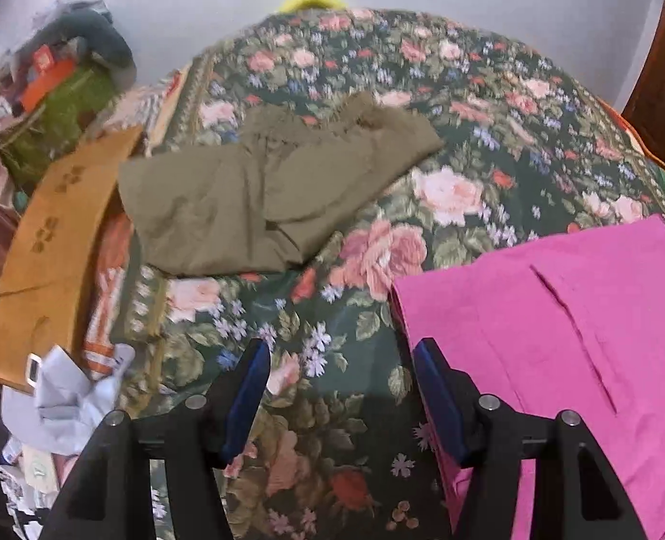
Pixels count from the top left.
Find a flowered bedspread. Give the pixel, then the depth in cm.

(365, 297), 16 cm

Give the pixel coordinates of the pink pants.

(581, 326)

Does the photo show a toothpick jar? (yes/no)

No

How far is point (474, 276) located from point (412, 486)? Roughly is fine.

11 cm

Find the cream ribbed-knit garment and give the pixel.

Not found

